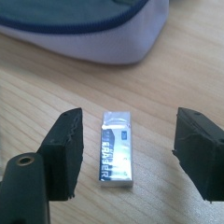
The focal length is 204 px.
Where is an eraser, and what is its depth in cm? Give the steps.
Location: (116, 148)
Edges: (116, 111), (116, 186)
Apparent size = 186 - 111 = 75 px
Physical size ≈ 4.4 cm
Distance from the camera = focal length · physical size / apparent size = 204 · 4.4 / 75 = 12.0 cm
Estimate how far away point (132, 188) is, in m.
0.111
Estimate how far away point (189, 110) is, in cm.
9.4
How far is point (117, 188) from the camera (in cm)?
11.1
